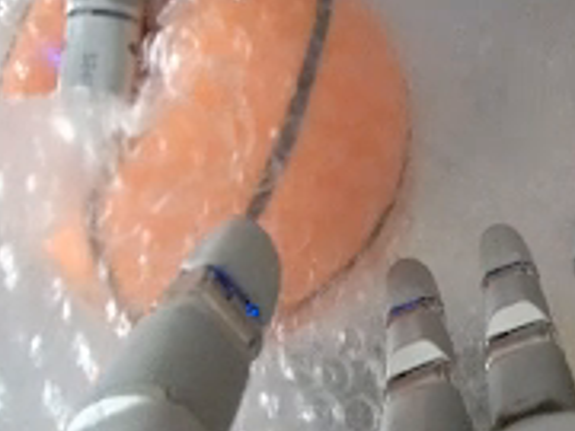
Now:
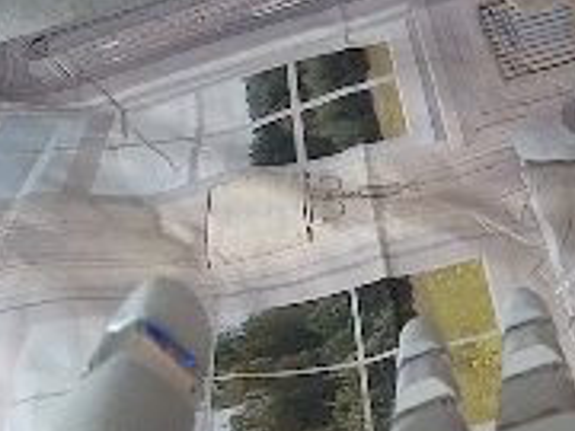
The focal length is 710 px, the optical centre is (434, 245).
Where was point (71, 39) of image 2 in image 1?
hidden
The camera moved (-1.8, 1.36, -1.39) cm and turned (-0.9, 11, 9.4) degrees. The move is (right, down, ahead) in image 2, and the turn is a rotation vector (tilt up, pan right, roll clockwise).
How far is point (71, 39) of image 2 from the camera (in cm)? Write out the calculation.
Match in image 1: hidden, so can't triangulate
Depth by eye ≈ 98.8 cm
